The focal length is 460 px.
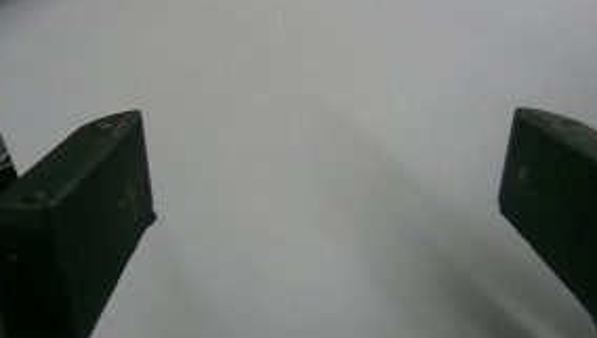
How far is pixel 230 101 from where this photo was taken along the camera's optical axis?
21.2 centimetres

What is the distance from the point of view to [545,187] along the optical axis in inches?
3.35

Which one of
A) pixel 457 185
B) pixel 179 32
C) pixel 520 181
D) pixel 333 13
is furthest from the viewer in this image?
pixel 179 32

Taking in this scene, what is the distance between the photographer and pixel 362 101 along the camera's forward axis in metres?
0.188

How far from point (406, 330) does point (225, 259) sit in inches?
2.75

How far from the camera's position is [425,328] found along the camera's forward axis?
0.141 meters

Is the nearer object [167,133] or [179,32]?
[167,133]

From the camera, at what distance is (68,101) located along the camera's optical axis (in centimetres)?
25.1

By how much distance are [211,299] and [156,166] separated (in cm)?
7.0

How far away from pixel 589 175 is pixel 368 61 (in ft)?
0.436

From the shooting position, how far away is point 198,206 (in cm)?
18.9

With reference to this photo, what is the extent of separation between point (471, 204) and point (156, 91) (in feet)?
0.528

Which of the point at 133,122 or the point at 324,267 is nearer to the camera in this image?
the point at 133,122

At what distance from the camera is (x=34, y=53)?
286mm

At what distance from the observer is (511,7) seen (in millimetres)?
187

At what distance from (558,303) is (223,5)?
0.687ft

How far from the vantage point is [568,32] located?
17.3 centimetres

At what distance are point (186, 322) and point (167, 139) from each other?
0.086 meters

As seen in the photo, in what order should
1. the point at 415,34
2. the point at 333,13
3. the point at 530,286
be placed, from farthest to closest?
the point at 333,13 → the point at 415,34 → the point at 530,286

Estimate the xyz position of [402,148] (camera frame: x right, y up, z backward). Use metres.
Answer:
(0.039, 0.008, -0.172)

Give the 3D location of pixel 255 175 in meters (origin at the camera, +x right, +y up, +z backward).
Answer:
(-0.018, -0.002, -0.187)

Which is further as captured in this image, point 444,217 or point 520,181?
point 444,217

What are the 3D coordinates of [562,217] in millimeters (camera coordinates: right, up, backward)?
(47, -9, -82)
